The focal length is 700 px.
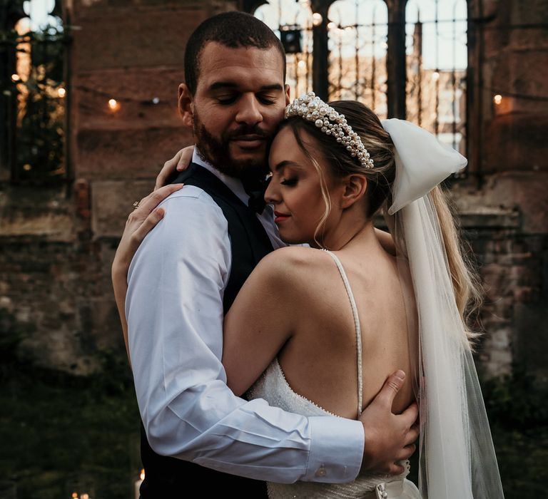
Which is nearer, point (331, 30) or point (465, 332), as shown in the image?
point (465, 332)

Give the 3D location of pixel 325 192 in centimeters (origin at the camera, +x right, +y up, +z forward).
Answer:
(14, 16, 193)

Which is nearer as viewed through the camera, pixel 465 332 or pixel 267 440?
pixel 267 440

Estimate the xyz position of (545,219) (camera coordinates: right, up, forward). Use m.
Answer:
(2.56, 0.29, 6.63)

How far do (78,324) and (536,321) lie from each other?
459 cm

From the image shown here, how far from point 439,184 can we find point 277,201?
0.64 meters

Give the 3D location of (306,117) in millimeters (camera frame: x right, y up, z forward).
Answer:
(92, 377, 2004)

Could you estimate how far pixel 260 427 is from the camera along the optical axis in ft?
5.47

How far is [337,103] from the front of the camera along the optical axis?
6.76 feet

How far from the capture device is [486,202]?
269 inches

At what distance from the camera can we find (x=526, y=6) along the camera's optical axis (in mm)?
6555

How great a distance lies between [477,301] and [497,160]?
4.82m

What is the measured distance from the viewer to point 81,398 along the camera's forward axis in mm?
6914

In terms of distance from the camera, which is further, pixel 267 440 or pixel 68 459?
pixel 68 459

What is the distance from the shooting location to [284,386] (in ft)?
5.92

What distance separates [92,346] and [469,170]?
4.25 metres

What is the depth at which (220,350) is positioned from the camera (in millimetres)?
1756

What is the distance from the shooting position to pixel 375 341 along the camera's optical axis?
6.03 ft

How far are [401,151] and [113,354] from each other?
5692 millimetres

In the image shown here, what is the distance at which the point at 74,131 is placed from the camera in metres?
7.59

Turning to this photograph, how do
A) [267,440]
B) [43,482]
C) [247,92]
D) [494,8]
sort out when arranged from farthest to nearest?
1. [494,8]
2. [43,482]
3. [247,92]
4. [267,440]

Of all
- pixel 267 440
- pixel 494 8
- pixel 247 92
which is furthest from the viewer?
pixel 494 8

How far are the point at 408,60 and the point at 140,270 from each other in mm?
5898
